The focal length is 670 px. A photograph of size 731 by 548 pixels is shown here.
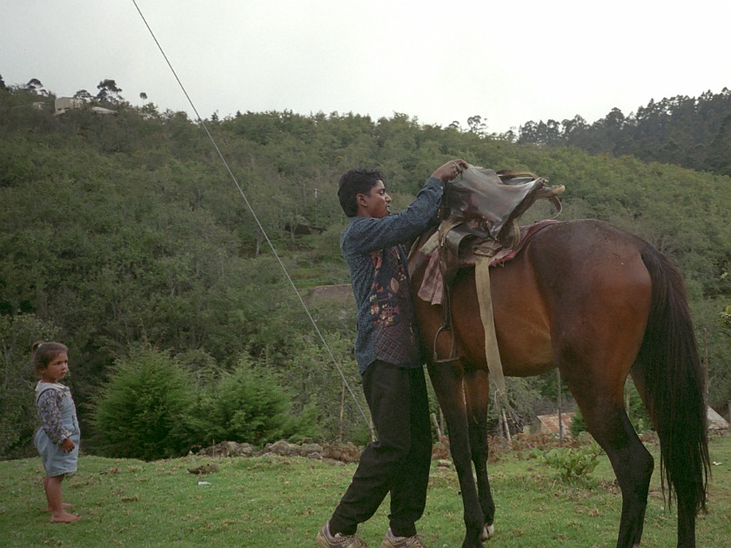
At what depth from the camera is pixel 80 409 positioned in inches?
1105

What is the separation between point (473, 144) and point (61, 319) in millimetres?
48176

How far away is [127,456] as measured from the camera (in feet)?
40.0

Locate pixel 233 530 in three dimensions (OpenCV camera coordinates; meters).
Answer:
(-0.85, 1.65, 4.32)

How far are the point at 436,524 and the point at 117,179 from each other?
4273 cm

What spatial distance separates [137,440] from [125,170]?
1471 inches

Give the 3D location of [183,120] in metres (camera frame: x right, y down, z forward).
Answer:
(-18.17, -15.31, 66.94)

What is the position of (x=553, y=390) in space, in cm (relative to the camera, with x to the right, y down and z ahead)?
(751, 463, 2675)

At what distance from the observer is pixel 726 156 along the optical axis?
5431cm

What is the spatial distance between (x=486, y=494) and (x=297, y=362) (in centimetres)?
1588

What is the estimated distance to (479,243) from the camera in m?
3.38

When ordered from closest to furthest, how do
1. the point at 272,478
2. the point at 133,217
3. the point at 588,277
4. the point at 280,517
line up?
the point at 588,277 → the point at 280,517 → the point at 272,478 → the point at 133,217

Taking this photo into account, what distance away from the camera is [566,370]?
121 inches

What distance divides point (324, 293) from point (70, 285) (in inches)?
540

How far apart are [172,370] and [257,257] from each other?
2893 centimetres

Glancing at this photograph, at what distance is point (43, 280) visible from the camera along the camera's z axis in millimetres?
30625

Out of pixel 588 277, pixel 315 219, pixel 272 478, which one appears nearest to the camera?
pixel 588 277

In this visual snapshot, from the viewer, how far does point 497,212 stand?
3.38 meters

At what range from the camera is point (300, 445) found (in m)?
9.34

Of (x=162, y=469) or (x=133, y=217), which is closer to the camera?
(x=162, y=469)

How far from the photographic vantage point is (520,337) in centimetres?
327

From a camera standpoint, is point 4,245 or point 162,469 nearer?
point 162,469

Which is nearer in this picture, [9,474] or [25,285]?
[9,474]
